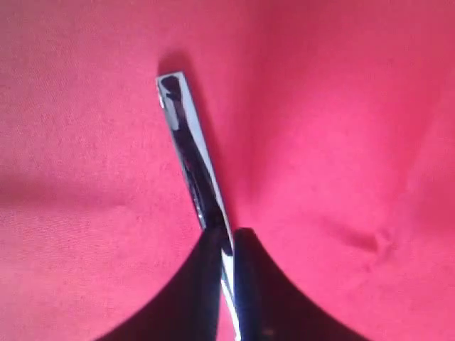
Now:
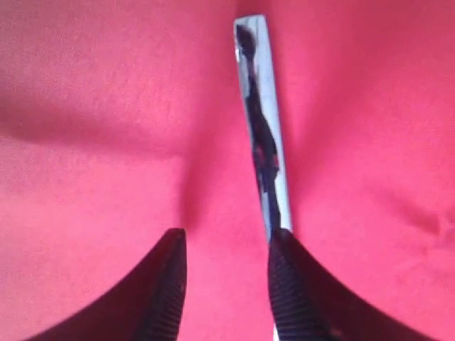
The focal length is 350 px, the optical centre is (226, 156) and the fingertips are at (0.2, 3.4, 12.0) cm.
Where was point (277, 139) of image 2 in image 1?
[212, 177]
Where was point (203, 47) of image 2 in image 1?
[131, 105]
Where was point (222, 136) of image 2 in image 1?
[162, 185]
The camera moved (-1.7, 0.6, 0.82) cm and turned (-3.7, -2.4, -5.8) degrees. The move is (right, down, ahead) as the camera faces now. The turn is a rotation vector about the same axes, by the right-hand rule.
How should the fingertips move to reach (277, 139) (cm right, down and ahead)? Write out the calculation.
In image 1: (212, 177)
Lens distortion: small
Without the rotation = (212, 177) rotated by (3.7, 2.4, 5.8) degrees = (226, 154)
Parallax in x = 226 - 277 = -51 px
Pixels from centre = 226 - 226 = 0 px
Depth = (focal length * move right - pixels from centre * move ahead) / parallax = (350 * (-1.7) - 0 * 0.82) / (-51) = (-595 - 0) / (-51) = -595 / (-51) = 11.7 cm
Right of the camera = (x - centre x) * depth / focal length = (277 - 226) * 11.7 / 350 = 1.7 cm
Down from the camera = (y - centre y) * depth / focal length = (139 - 156) * 11.7 / 350 = -0.6 cm
Offset = (right, down, depth) - fingertips = (1.7, -0.6, 11.7) - (0.2, 3.4, 12.0) = (1.5, -4.0, -0.3) cm
Between the fingers? no
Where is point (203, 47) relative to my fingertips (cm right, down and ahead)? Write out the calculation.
In image 1: (131, 105)
Lens distortion: small
Without the rotation = (131, 105) rotated by (3.7, 2.4, 5.8) degrees = (152, 74)
Parallax in x = 152 - 203 = -51 px
Pixels from centre = 152 - 226 = -74 px
Depth = (focal length * move right - pixels from centre * move ahead) / parallax = (350 * (-1.7) - (-74) * 0.82) / (-51) = (-595 - (-60.68)) / (-51) = -534.32 / (-51) = 10.5 cm
Right of the camera = (x - centre x) * depth / focal length = (203 - 226) * 10.5 / 350 = -0.7 cm
Down from the camera = (y - centre y) * depth / focal length = (47 - 156) * 10.5 / 350 = -3.3 cm
Offset = (right, down, depth) - fingertips = (-0.7, -3.3, 10.5) - (0.2, 3.4, 12.0) = (-0.9, -6.7, -1.5) cm
Between the fingers? no
